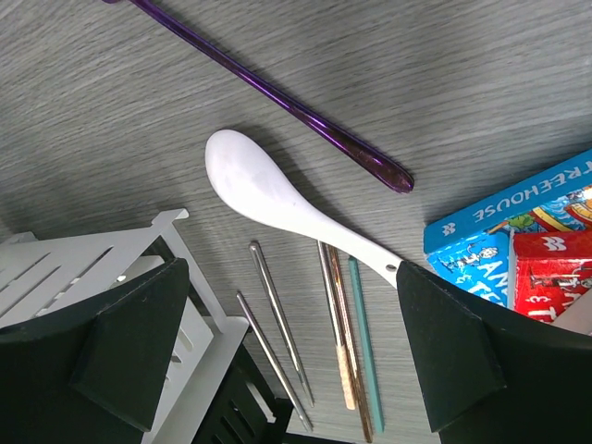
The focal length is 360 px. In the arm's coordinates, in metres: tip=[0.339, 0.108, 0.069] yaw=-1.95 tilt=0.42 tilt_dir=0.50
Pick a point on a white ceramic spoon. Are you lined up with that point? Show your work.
White ceramic spoon: pixel (247, 179)
Going straight down, the gripper lands at: (320, 209)
Error right in the image ≈ -0.035 m
Error up in the image ≈ 0.015 m
Image right, in the arm's axes = (cos(yaw), sin(yaw)) = (cos(-1.95), sin(-1.95)) = (-0.370, -0.929)
Image up, in the arm's axes = (-sin(yaw), cos(yaw)) = (0.929, -0.370)
Move = error right × image right + error up × image up = -0.035 × (-0.370, -0.929) + 0.015 × (0.929, -0.370) = (0.027, 0.027) m
Target = tip + move = (0.339, 0.108) + (0.027, 0.027) = (0.366, 0.135) m
Distance to move = √(0.027² + 0.027²) = 0.038 m
Lined up (within 0.02 m)? 0.038 ≥ 0.02, so no
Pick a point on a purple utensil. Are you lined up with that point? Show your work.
Purple utensil: pixel (364, 154)
Going straight down, the gripper lands at: (320, 209)
Error right in the image ≈ 0.018 m
Error up in the image ≈ 0.030 m
Image right, in the arm's axes = (cos(yaw), sin(yaw)) = (cos(-1.95), sin(-1.95)) = (-0.370, -0.929)
Image up, in the arm's axes = (-sin(yaw), cos(yaw)) = (0.929, -0.370)
Move = error right × image right + error up × image up = 0.018 × (-0.370, -0.929) + 0.030 × (0.929, -0.370) = (0.021, -0.028) m
Target = tip + move = (0.339, 0.108) + (0.021, -0.028) = (0.360, 0.080) m
Distance to move = √(0.021² + (-0.028)²) = 0.035 m
Lined up (within 0.02 m)? 0.035 ≥ 0.02, so no
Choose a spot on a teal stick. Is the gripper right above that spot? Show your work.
Teal stick: pixel (354, 272)
Going straight down, the gripper lands at: (320, 209)
Error right in the image ≈ 0.020 m
Error up in the image ≈ -0.045 m
Image right, in the arm's axes = (cos(yaw), sin(yaw)) = (cos(-1.95), sin(-1.95)) = (-0.370, -0.929)
Image up, in the arm's axes = (-sin(yaw), cos(yaw)) = (0.929, -0.370)
Move = error right × image right + error up × image up = 0.020 × (-0.370, -0.929) + (-0.045) × (0.929, -0.370) = (-0.049, -0.002) m
Target = tip + move = (0.339, 0.108) + (-0.049, -0.002) = (0.290, 0.106) m
Distance to move = √((-0.049)² + (-0.002)²) = 0.049 m
Lined up (within 0.02 m)? 0.049 ≥ 0.02, so no
